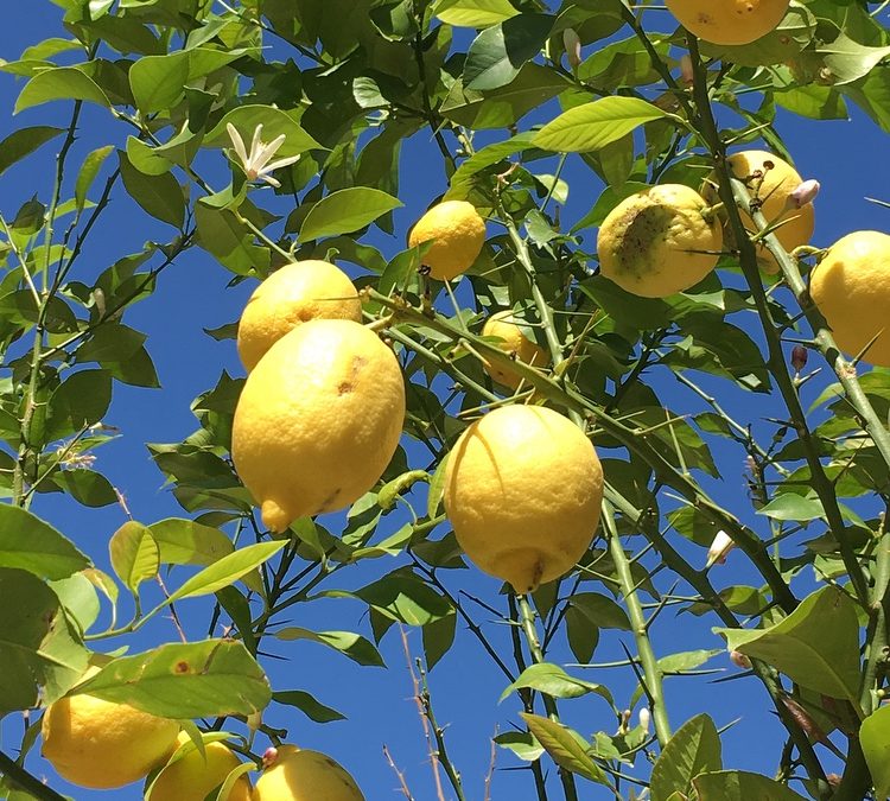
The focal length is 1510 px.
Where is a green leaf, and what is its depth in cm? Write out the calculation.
Location: (184, 680)
Edge pixels: (75, 687), (267, 680)
Span in the image = sqrt((267 - 75)**2 + (687 - 680)**2) = 192 px
Real span ~ 7.5 cm
Distance from the camera = focal length * real span / span in the image = 1510 * 7.5 / 192 = 59.0 cm
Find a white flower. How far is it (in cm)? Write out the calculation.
Location: (259, 154)
Edge pixels: (226, 127), (280, 184)
Span in the image = sqrt((280 - 226)**2 + (184 - 127)**2) = 79 px
Real span ~ 3.9 cm
Distance from the camera = focal length * real span / span in the image = 1510 * 3.9 / 79 = 74.5 cm
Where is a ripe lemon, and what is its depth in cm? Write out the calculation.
Location: (317, 421)
Edge pixels: (267, 526), (362, 326)
Span in the image = sqrt((362 - 267)**2 + (526 - 326)**2) = 221 px
Real span ~ 8.8 cm
Distance from the camera = focal length * real span / span in the image = 1510 * 8.8 / 221 = 60.1 cm
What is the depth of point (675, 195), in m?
0.813
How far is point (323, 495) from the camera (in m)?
0.602
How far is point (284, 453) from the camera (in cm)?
58.8
